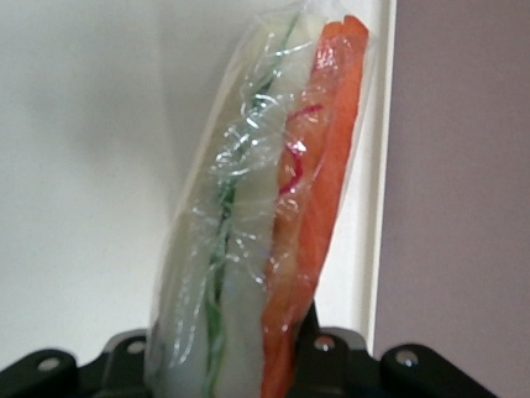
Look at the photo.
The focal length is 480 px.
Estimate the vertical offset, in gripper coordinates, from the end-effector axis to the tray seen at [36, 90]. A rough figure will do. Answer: 7 cm up.
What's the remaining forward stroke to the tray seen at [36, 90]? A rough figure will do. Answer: 9 cm.
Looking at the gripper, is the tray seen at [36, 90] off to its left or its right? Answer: Left.
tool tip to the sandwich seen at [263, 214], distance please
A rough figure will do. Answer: 5 cm.
